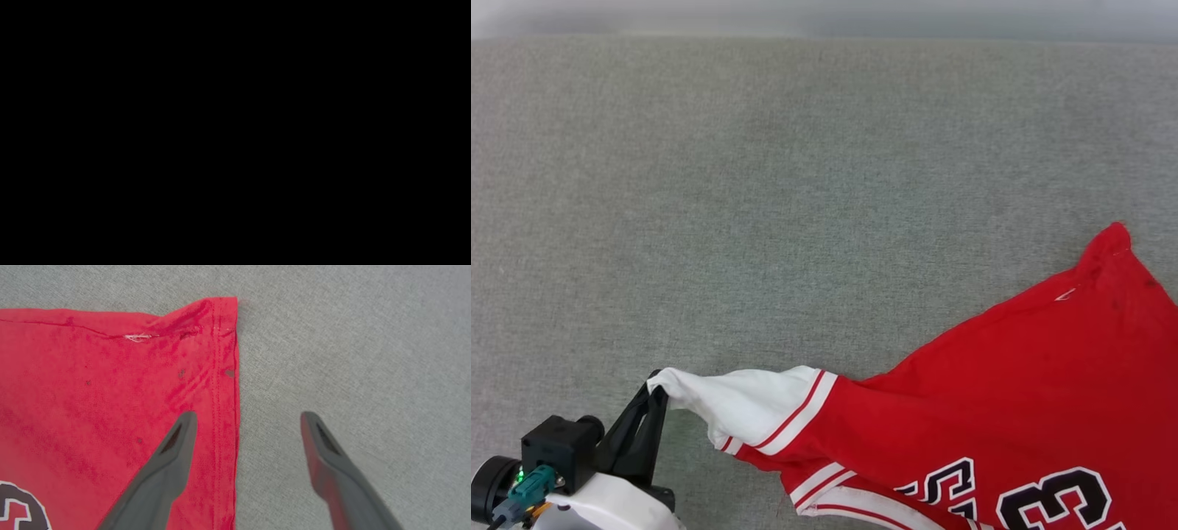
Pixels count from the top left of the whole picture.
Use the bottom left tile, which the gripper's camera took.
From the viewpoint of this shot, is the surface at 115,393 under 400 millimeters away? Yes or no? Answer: yes
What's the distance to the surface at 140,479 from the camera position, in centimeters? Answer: approximately 7.3 centimeters
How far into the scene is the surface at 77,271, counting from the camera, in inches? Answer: approximately 8.4 inches
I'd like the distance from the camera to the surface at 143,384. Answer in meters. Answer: approximately 0.209 meters
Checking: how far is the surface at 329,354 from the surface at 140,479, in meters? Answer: approximately 0.193 meters
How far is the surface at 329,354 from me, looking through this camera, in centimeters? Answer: approximately 22.2 centimeters
